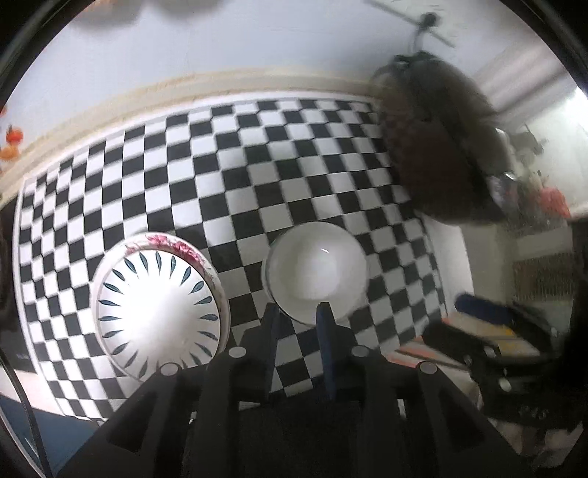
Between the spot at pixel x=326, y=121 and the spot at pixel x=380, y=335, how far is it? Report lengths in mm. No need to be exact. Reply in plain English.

As the crow flies, the spot at pixel x=380, y=335 to the spot at pixel x=326, y=121 is 417 millimetres.

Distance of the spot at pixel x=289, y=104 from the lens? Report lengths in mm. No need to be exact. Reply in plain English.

The camera's distance to the spot at pixel x=289, y=104 comes out to 388 millimetres.

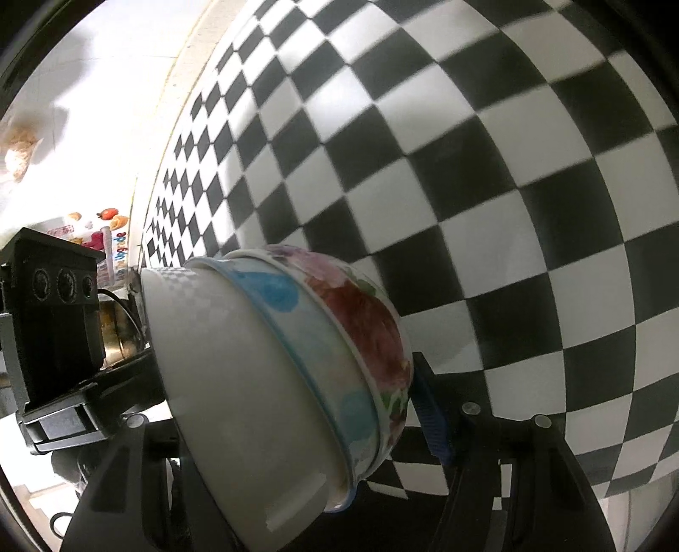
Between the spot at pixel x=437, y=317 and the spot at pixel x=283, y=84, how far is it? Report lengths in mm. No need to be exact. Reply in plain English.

As the crow flies, the spot at pixel x=283, y=84 to the spot at pixel x=437, y=317 is 199 millimetres.

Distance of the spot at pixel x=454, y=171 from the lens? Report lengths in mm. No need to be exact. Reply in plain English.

The camera's distance to the spot at pixel x=454, y=171 comes out to 106 millimetres.

